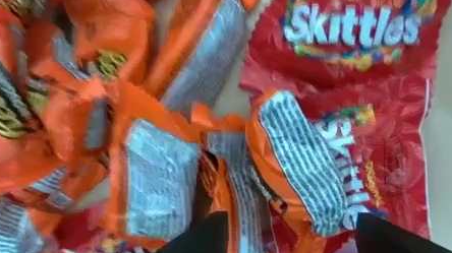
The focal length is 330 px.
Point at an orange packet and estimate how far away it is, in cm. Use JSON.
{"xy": [154, 146], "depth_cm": 11.6}
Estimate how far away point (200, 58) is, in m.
0.126
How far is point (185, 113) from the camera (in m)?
0.129
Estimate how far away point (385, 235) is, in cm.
8.7
